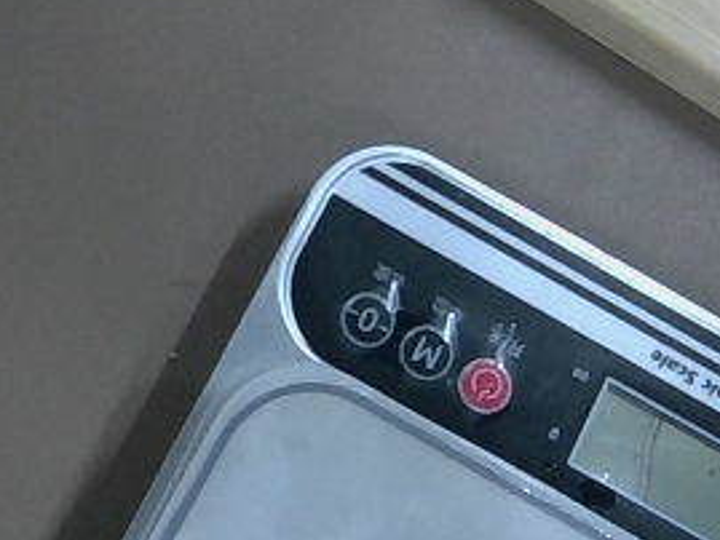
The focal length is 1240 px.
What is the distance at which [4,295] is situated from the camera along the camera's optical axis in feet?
0.886

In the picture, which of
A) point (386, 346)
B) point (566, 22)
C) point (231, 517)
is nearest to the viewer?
point (231, 517)

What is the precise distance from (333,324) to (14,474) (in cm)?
7.7

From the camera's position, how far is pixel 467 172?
0.983ft

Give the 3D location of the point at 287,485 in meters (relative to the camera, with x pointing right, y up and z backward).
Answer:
(-0.014, -0.042, -0.243)

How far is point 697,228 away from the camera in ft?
1.019

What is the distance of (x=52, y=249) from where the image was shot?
0.899 ft

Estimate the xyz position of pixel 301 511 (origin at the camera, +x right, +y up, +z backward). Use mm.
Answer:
(-12, -47, -243)

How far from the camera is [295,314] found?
265 mm

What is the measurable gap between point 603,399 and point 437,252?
4.8 centimetres

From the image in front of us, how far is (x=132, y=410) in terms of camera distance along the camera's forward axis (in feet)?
0.898

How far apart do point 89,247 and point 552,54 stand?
0.122m

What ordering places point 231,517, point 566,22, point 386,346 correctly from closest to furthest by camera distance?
point 231,517, point 386,346, point 566,22

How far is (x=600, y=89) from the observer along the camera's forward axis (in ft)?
1.017

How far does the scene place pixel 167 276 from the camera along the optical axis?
0.279 metres

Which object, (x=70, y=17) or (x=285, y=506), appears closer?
(x=285, y=506)

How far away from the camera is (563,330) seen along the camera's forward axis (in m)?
0.278

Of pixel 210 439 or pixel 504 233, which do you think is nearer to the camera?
pixel 210 439

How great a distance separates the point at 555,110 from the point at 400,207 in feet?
0.185

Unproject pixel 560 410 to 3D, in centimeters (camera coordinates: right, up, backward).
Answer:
(4.3, -3.0, -27.5)

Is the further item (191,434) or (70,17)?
(70,17)

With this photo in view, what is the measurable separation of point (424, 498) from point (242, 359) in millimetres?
47
